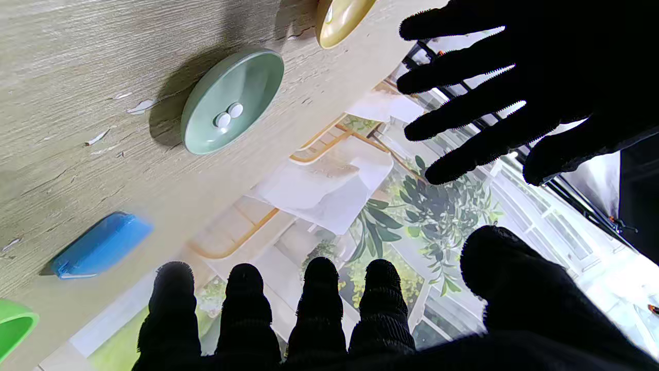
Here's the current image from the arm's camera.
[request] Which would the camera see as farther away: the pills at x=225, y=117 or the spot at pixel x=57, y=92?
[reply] the pills at x=225, y=117
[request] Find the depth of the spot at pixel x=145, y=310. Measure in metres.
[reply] 0.467 m
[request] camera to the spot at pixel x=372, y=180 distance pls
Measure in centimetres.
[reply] 69.7 cm
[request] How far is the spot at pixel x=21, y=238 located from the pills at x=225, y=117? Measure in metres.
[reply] 0.153 m
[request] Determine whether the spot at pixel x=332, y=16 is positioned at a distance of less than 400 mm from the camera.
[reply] yes
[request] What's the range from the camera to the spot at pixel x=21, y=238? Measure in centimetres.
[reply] 16.8 cm
